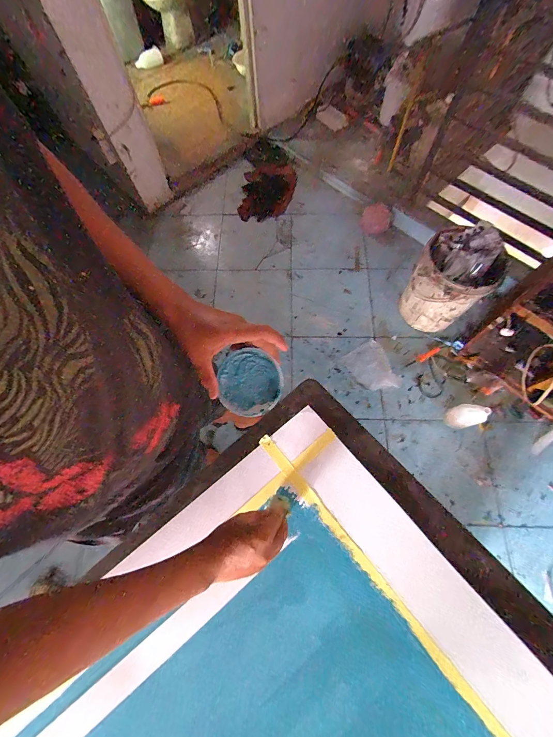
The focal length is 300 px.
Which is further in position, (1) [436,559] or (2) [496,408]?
(2) [496,408]

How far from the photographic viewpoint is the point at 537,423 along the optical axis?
118.7cm

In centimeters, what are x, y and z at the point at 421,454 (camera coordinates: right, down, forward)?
(61.6, 36.4, 126.1)

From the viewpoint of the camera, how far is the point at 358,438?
0.530m

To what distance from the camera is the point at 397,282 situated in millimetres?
1389

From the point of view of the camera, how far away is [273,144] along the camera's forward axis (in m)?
1.839

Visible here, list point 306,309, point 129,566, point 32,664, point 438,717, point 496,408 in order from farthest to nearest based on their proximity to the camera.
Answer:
point 306,309, point 496,408, point 438,717, point 129,566, point 32,664

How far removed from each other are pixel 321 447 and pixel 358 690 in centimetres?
32.8

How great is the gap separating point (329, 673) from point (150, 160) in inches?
81.67

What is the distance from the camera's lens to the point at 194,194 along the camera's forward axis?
1707 mm

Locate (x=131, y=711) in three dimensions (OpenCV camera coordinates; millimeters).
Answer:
(-203, 480, 415)

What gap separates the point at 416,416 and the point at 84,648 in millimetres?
1215

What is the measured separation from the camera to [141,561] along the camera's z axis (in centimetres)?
35.8

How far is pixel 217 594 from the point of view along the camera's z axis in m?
0.452

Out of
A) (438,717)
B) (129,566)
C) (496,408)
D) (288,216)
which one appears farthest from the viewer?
(288,216)

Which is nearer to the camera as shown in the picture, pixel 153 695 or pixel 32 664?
pixel 32 664

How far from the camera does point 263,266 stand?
1643 millimetres

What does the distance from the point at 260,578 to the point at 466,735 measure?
0.317 m

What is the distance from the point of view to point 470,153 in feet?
4.191

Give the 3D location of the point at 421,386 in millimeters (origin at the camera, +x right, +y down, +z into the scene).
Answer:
(626, 79, 1277)

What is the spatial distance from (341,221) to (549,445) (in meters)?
1.423

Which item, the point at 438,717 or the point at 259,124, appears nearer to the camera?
the point at 438,717

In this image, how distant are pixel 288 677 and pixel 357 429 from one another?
369mm
